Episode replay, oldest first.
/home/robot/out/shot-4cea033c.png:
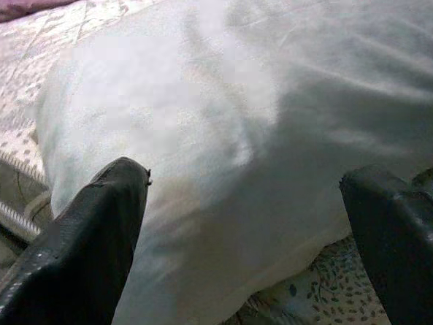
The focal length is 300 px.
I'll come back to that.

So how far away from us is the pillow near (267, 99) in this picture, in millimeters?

156

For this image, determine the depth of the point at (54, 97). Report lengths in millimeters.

223

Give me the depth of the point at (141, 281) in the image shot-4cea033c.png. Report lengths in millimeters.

124

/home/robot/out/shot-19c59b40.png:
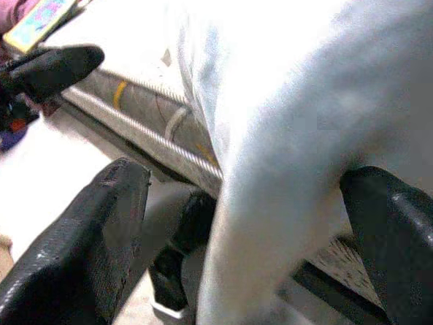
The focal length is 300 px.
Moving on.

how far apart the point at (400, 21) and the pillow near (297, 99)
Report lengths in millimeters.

28

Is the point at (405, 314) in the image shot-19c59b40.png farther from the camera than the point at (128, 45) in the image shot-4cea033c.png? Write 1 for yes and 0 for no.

0

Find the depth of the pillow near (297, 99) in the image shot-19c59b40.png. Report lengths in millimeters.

78

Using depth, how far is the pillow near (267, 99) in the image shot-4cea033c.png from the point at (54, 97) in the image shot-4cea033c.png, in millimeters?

160

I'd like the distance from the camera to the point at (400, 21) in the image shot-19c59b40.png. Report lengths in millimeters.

68

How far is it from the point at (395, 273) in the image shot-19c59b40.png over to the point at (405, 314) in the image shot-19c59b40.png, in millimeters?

9

